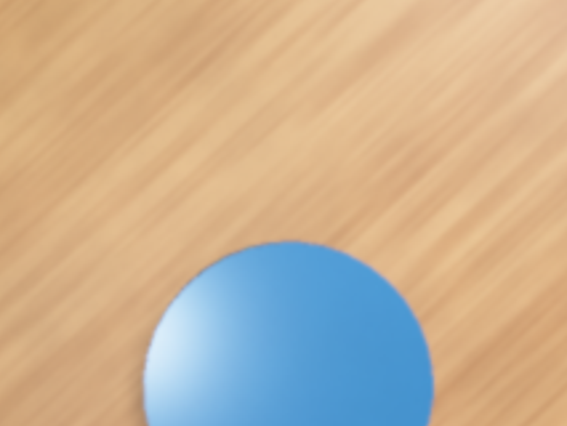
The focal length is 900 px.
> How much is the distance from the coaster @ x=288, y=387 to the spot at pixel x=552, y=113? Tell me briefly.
Taking depth into account, the coaster @ x=288, y=387 and the spot at pixel x=552, y=113 are 13.4 cm apart.
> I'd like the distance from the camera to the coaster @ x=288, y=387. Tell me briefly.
The coaster @ x=288, y=387 appears at a camera distance of 31.8 cm.
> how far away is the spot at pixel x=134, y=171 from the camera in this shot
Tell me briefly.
The spot at pixel x=134, y=171 is at a depth of 30.8 cm.
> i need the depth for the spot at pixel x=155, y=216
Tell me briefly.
From where the picture was taken, the spot at pixel x=155, y=216 is about 31.0 cm away.
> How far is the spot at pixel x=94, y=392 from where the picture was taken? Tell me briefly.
The distance between the lens and the spot at pixel x=94, y=392 is 31.2 cm.
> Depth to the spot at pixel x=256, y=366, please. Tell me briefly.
Looking through the camera, the spot at pixel x=256, y=366 is about 31.5 cm away.
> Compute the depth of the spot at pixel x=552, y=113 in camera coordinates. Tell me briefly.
Along the camera's viewing axis, the spot at pixel x=552, y=113 is 32.7 cm out.
